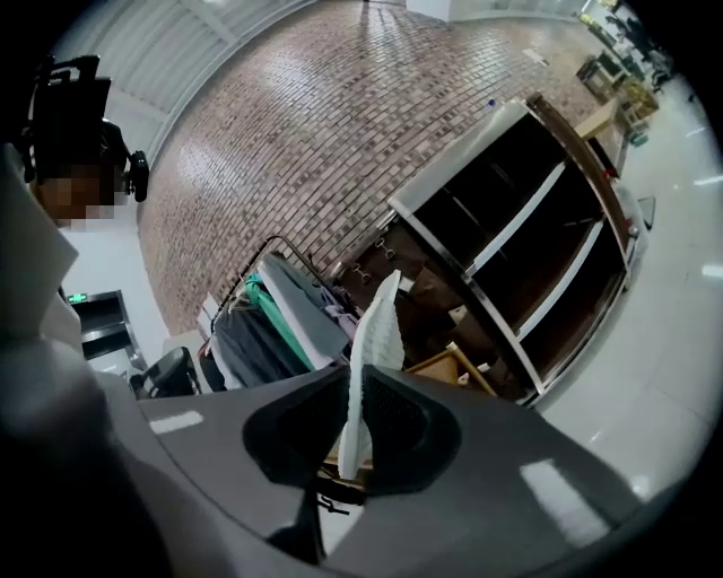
camera to pixel 235,166 distance pls
[A] 0.535m
[B] 1.095m

B

I need the actual distance from pixel 455,165 to pixel 235,166, not the on-screen one.
[A] 0.978m
[B] 1.673m

B

Give me the depth of pixel 258,198.
[A] 1.091m
[B] 1.588m

A

Between pixel 272,146 and pixel 258,198, what's the distance?
[A] 0.629m
[B] 1.304m
[C] 0.905m
[D] 0.436m

D

Camera-to-pixel 455,165 range?
[A] 0.114m
[B] 0.414m
[C] 0.790m
[D] 0.217m

B

